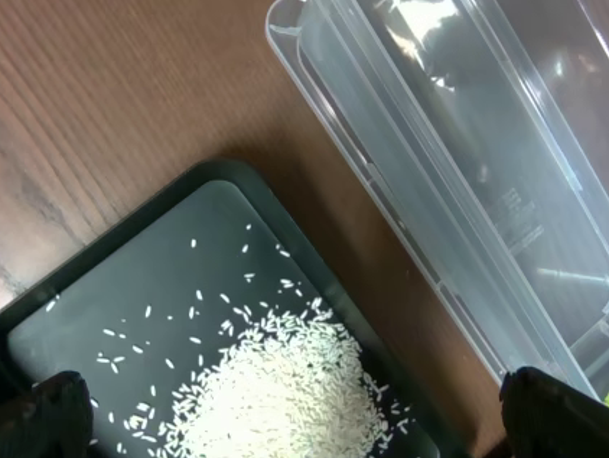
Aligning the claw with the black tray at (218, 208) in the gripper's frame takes 45 mm to the left and 42 mm down.
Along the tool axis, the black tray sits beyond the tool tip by 190 mm.
